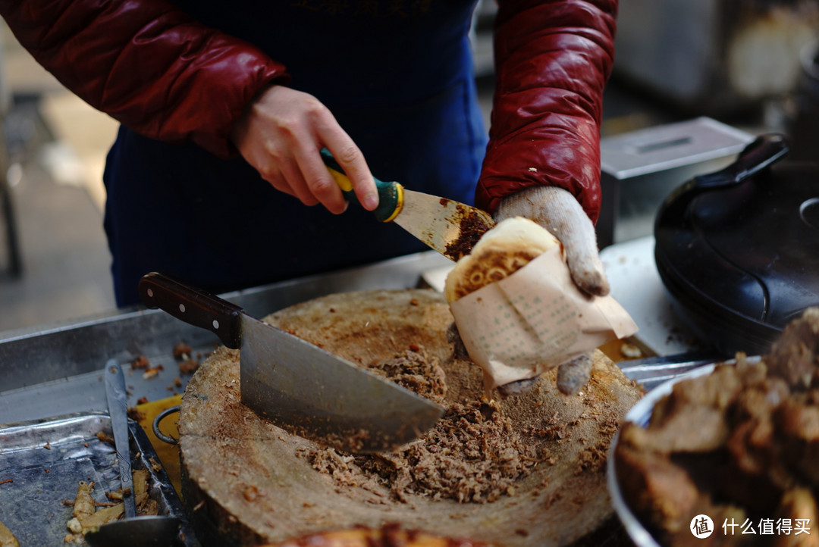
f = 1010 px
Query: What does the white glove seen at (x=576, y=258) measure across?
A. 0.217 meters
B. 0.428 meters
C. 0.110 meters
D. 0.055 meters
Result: C. 0.110 meters
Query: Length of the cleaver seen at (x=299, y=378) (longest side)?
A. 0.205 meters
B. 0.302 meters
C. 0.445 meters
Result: B. 0.302 meters
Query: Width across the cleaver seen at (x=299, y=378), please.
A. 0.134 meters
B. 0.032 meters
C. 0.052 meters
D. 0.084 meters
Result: D. 0.084 meters
